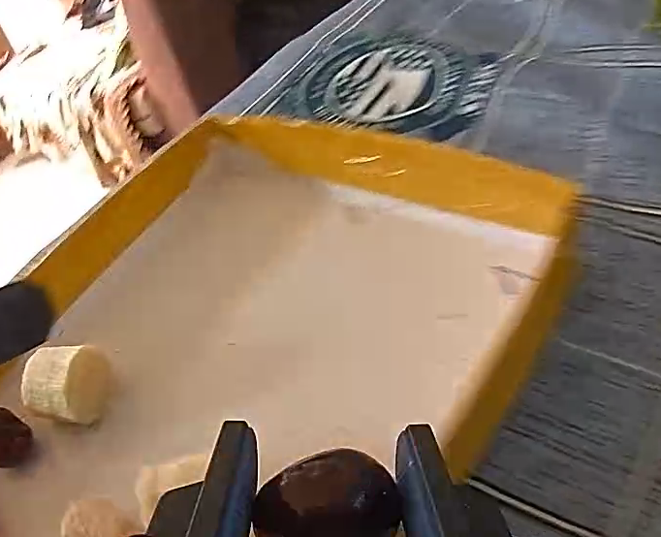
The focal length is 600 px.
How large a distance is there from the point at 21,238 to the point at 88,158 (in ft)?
1.351

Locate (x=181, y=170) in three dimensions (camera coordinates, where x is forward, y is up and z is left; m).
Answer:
(0.348, 0.060, 0.089)

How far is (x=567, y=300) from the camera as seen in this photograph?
238 mm

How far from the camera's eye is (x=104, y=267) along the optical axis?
0.322m

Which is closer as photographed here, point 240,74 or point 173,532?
point 173,532

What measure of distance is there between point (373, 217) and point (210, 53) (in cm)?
122.0

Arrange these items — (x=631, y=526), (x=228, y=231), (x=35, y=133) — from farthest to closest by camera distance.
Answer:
(x=35, y=133) > (x=228, y=231) > (x=631, y=526)

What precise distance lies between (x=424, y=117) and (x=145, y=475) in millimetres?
267

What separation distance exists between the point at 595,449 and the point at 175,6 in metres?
1.325

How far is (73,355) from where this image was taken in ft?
0.805

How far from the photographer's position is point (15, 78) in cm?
210.6

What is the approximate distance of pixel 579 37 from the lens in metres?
0.383

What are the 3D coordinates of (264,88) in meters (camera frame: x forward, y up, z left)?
(0.430, 0.135, 0.049)

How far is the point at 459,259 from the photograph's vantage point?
0.884 ft

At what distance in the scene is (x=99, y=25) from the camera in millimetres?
2190

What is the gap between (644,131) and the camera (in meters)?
0.289

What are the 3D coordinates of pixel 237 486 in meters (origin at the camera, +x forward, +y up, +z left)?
(0.097, -0.038, 0.016)

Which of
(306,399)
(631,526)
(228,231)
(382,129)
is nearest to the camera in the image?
(631,526)

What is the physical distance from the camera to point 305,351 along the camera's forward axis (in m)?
0.256

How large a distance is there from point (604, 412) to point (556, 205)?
0.287ft

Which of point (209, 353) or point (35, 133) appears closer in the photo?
point (209, 353)

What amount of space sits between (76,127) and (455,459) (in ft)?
6.467

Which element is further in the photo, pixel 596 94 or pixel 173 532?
pixel 596 94
